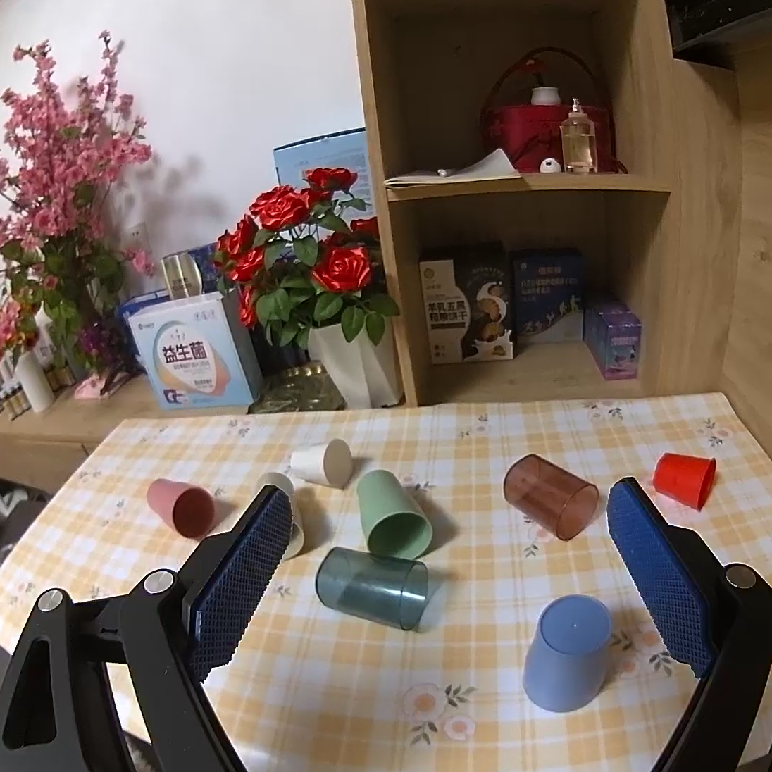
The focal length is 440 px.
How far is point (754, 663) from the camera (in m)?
0.047
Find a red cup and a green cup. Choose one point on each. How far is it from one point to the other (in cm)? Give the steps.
Red cup: pixel (685, 479), depth ≈ 43.9 cm
Green cup: pixel (396, 530), depth ≈ 46.9 cm
Offset across the image ≈ 33.8 cm
Depth offset = 46.9 - 43.9 = 3.0 cm
Distance = sqrt(offset across the image^2 + depth offset^2) = sqrt(33.8^2 + 3.0^2) = 33.9 cm
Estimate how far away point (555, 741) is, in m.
0.248
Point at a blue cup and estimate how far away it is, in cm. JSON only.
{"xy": [568, 657], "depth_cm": 23.5}
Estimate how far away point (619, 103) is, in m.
0.634
